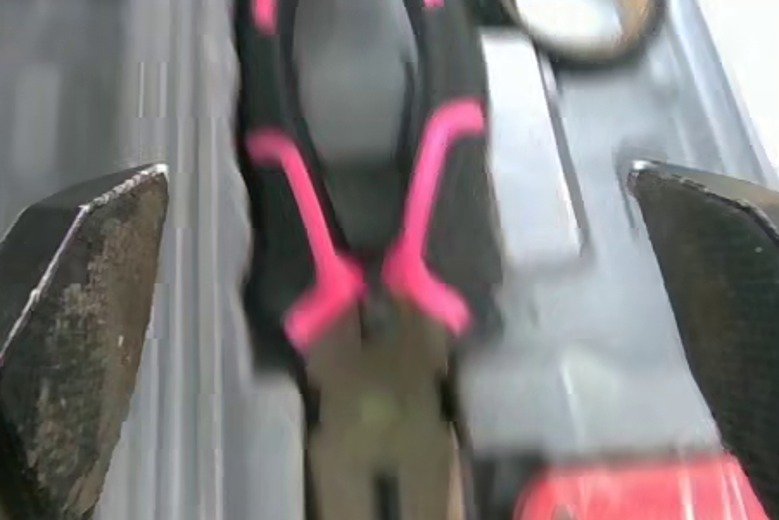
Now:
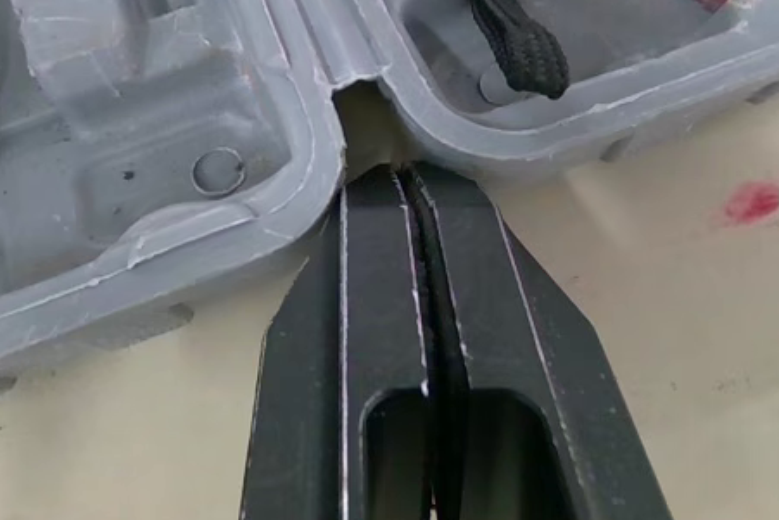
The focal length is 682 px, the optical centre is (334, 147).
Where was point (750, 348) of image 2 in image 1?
out of view
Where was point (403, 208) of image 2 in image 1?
out of view
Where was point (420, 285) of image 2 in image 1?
out of view
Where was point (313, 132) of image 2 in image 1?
out of view
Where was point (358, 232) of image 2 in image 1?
out of view
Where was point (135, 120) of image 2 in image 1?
out of view
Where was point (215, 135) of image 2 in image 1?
out of view
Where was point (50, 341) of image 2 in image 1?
out of view
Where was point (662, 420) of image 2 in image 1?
out of view
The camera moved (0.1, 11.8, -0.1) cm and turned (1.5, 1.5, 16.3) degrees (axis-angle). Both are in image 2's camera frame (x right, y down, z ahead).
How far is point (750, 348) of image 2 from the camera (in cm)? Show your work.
In image 1: out of view, so can't triangulate
Depth ≈ 9.1 cm
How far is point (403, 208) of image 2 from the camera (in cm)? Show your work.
In image 1: out of view, so can't triangulate
Depth ≈ 8.3 cm
